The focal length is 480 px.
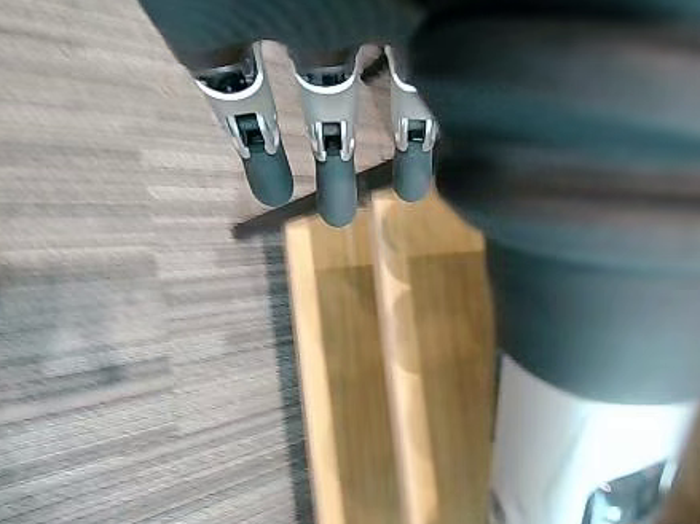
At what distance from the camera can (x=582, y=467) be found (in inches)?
2.58

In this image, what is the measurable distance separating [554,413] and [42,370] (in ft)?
1.928

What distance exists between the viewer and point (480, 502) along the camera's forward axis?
443mm

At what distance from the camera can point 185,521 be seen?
0.591 metres

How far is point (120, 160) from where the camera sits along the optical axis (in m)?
0.592

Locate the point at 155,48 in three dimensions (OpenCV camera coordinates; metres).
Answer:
(-0.242, -0.267, 0.629)

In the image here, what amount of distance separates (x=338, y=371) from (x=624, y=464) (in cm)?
56.0

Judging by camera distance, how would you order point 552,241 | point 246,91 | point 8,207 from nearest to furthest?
1. point 552,241
2. point 246,91
3. point 8,207

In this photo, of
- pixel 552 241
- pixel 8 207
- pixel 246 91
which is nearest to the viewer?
pixel 552 241

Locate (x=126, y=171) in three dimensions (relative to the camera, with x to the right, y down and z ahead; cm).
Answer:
(-26.5, -10.8, 59.5)

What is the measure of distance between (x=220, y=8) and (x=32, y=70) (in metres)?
0.601

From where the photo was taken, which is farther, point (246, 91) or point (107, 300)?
point (107, 300)

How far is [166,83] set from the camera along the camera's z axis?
2.077 ft

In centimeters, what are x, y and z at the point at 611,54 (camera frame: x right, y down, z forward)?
(2.4, -1.9, 4.5)

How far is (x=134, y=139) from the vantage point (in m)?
0.604

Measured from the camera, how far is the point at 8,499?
49.7 centimetres

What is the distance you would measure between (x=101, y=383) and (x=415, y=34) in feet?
1.953

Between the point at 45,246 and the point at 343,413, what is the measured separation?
1.275 ft

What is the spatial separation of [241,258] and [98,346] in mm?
202

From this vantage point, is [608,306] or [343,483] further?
[343,483]

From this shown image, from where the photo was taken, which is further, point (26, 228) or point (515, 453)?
point (26, 228)

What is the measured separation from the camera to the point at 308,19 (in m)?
0.074

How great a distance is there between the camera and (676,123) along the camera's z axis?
0.046 meters
